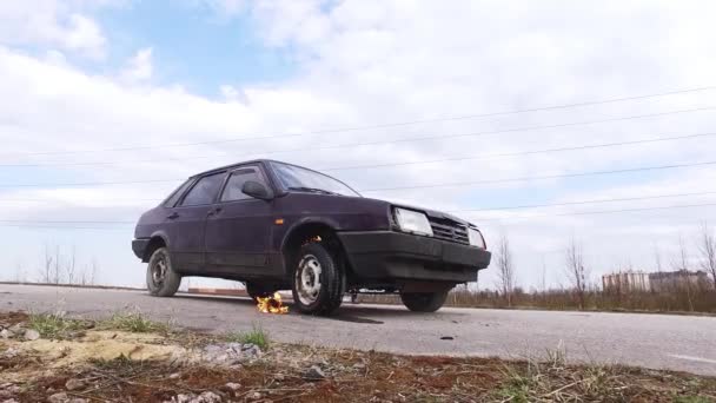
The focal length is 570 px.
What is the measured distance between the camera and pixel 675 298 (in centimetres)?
1692

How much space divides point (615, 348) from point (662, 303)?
1464cm

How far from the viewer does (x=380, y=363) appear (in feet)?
9.81

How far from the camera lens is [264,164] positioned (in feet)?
20.2

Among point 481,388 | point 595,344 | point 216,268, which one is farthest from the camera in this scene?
point 216,268

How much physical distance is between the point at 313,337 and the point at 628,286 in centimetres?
1848

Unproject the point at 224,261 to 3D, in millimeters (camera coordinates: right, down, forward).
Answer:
(-1460, 650, 6250)

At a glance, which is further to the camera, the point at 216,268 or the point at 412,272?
the point at 216,268

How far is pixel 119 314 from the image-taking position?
14.4 ft

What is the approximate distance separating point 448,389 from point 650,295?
18.0m

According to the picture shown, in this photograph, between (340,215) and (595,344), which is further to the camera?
(340,215)

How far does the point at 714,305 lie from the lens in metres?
16.0

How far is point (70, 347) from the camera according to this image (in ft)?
10.8

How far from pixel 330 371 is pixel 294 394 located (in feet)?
1.23

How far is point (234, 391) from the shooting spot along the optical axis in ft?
7.97

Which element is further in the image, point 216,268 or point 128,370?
point 216,268

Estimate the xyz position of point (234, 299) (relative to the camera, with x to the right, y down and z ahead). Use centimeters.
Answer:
(-173, 138, 805)

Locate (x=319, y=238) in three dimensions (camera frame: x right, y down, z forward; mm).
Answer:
(-364, 353, 5438)

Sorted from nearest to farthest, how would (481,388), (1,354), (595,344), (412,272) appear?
(481,388) < (1,354) < (595,344) < (412,272)

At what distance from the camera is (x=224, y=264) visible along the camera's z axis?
6254 millimetres

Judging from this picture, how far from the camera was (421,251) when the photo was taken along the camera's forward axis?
5.02 meters

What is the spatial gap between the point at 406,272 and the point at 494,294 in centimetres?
1764

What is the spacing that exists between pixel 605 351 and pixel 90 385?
2.88 meters
